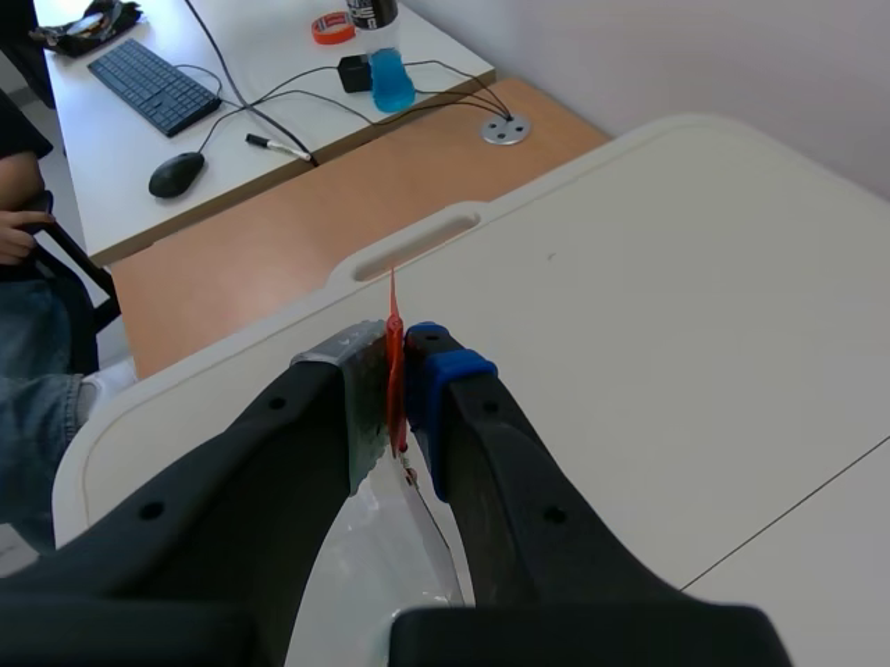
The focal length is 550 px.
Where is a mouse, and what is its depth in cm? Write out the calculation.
Position in the image: (174, 177)
Edge pixels: (155, 195), (197, 153)
Size in pixels = √((197 - 155)² + (195 - 153)²) = 59 px
Actual size ≈ 9.8 cm
Depth = focal length × actual size / size in pixels = 550 × 9.8 / 59 = 91.4 cm
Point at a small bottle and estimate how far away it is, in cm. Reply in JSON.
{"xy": [391, 89], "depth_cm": 89.3}
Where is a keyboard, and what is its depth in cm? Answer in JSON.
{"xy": [168, 97], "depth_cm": 100.9}
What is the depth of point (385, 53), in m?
0.855
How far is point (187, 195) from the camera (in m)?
0.842
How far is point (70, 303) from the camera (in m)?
1.148
